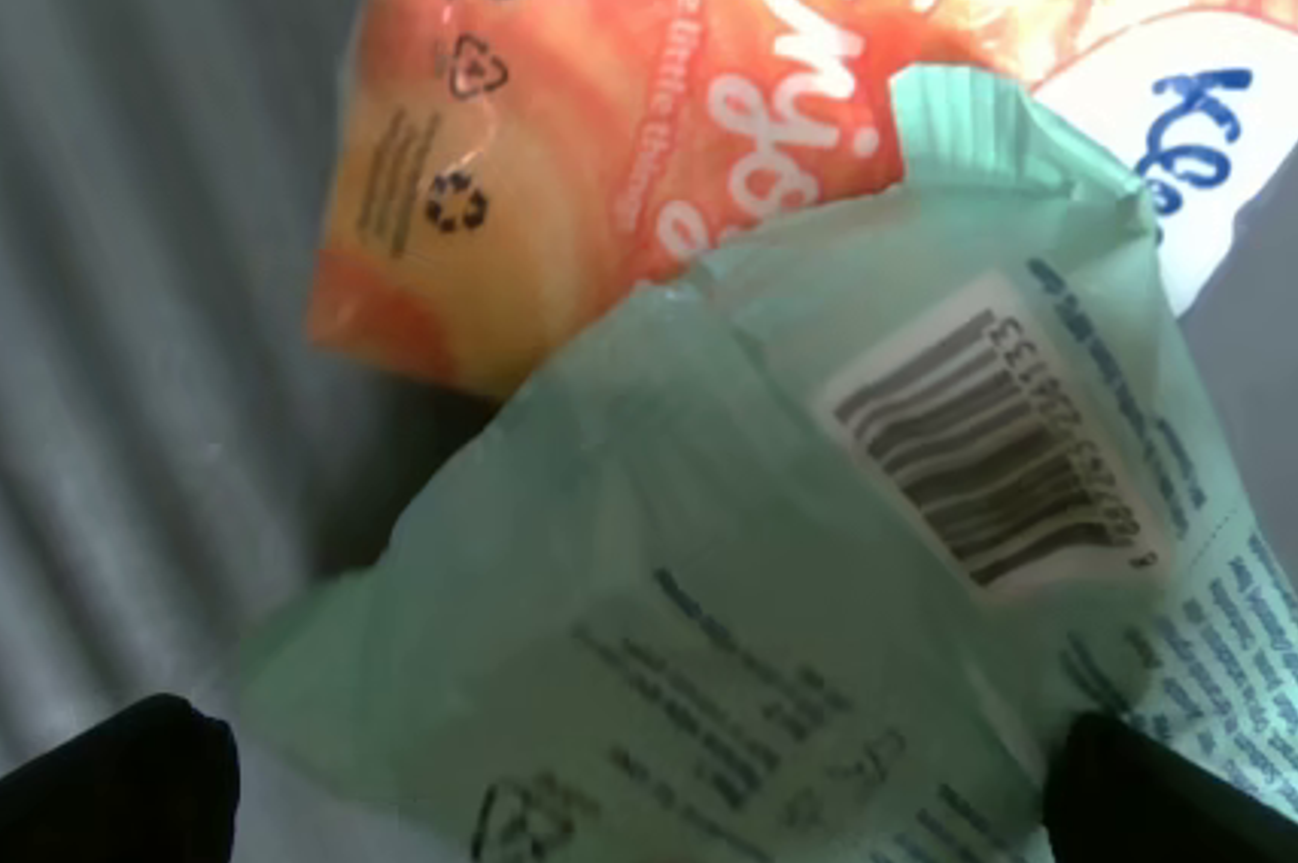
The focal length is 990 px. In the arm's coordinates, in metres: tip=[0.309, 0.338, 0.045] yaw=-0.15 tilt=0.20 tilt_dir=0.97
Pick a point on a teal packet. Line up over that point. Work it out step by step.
Teal packet: at (834, 533)
Going straight down, the gripper lands at: (622, 758)
Error right in the picture ≈ 0.017 m
Error up in the picture ≈ 0.026 m
Picture right, in the arm's axes = (cos(yaw), sin(yaw)) = (cos(-0.15), sin(-0.15)) = (0.989, -0.149)
Picture up, in the arm's axes = (-sin(yaw), cos(yaw)) = (0.149, 0.989)
Move = error right · picture right + error up · picture up = 0.017 · (0.989, -0.149) + 0.026 · (0.149, 0.989) = (0.021, 0.023) m
Target = tip + move = (0.309, 0.338) + (0.021, 0.023) = (0.330, 0.361) m
Length of the move = √(0.021² + 0.023²) = 0.031 m
Already lined up (within 0.02 m)? 0.031 ≥ 0.02, so no
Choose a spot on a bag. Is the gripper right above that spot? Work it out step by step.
Bag: at (645, 25)
Going straight down, the gripper lands at: (622, 758)
Error right in the picture ≈ 0.004 m
Error up in the picture ≈ 0.067 m
Picture right, in the arm's axes = (cos(yaw), sin(yaw)) = (cos(-0.15), sin(-0.15)) = (0.989, -0.149)
Picture up, in the arm's axes = (-sin(yaw), cos(yaw)) = (0.149, 0.989)
Move = error right · picture right + error up · picture up = 0.004 · (0.989, -0.149) + 0.067 · (0.149, 0.989) = (0.014, 0.066) m
Target = tip + move = (0.309, 0.338) + (0.014, 0.066) = (0.323, 0.404) m
Length of the move = √(0.014² + 0.066²) = 0.067 m
Lined up (within 0.02 m)? 0.067 ≥ 0.02, so no
